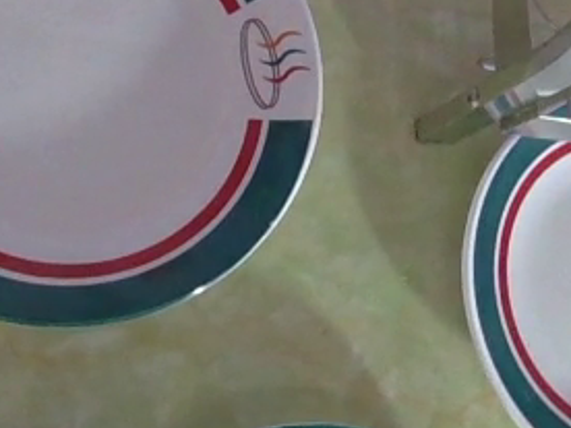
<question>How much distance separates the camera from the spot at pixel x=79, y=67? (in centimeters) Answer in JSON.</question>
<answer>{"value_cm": 33.6}</answer>
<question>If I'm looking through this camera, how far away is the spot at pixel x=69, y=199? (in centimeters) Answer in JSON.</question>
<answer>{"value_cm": 32.7}</answer>
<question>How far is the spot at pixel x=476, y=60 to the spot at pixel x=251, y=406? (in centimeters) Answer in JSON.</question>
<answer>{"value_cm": 17.9}</answer>
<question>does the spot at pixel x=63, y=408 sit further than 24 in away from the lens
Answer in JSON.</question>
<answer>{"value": false}</answer>
